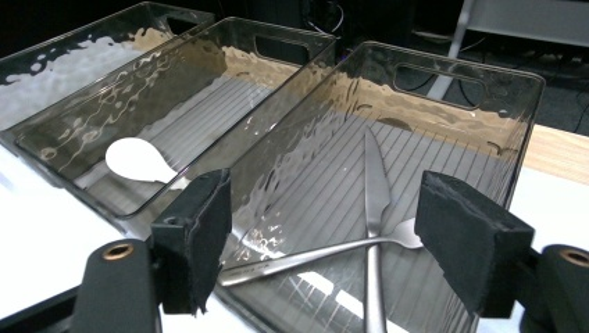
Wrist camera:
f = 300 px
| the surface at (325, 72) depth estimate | 309 mm. |
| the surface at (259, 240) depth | 243 mm. |
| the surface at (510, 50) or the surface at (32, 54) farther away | The surface at (510, 50). |
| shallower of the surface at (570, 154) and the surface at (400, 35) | The surface at (570, 154). |
